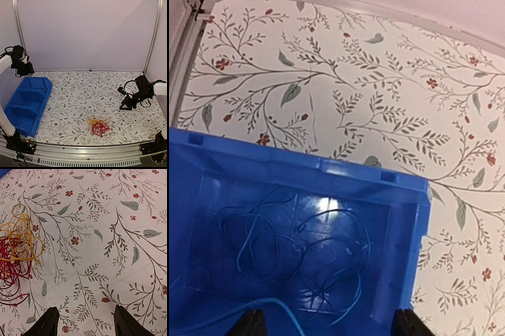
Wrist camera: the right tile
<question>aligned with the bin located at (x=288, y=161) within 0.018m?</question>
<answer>no</answer>
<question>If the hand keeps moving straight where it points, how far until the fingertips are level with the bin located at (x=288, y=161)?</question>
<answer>114mm</answer>
